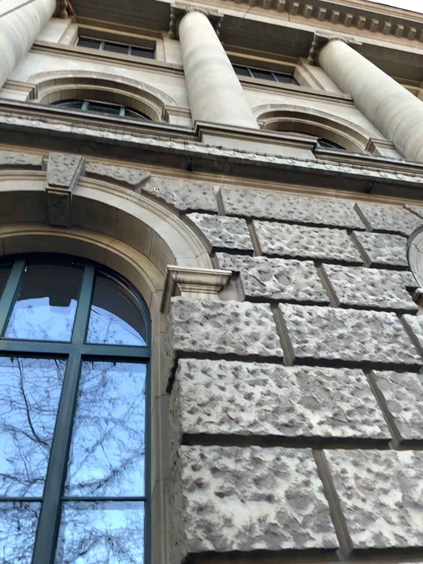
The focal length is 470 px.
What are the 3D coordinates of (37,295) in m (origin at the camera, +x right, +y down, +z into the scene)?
(-1.63, 0.17, 4.41)

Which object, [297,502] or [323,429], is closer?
[297,502]

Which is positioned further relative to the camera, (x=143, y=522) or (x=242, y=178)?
(x=242, y=178)

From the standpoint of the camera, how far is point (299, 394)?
2463mm

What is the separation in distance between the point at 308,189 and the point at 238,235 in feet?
3.99

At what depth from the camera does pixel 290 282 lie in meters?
3.23

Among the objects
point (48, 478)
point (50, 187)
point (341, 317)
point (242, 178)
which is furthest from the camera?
point (242, 178)

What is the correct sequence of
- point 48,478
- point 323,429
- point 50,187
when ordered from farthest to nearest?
point 50,187, point 48,478, point 323,429

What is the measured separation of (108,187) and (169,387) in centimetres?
202

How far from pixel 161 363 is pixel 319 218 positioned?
198cm

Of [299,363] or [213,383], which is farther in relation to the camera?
[299,363]

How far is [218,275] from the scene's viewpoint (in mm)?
3139

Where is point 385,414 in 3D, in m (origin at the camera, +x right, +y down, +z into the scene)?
(0.93, 0.73, 2.48)

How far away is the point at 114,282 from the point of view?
13.9 ft

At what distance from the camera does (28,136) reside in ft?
13.4

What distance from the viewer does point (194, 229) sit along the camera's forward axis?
11.6 ft

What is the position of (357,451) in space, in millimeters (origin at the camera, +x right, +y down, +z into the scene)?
(714, 853, 2283)

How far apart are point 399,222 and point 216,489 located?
10.2 feet

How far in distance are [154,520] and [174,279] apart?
1.43 meters

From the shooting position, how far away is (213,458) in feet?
6.79

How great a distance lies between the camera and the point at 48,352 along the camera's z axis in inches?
124

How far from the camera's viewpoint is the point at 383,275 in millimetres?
3490

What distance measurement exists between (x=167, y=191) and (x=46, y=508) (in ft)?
8.07
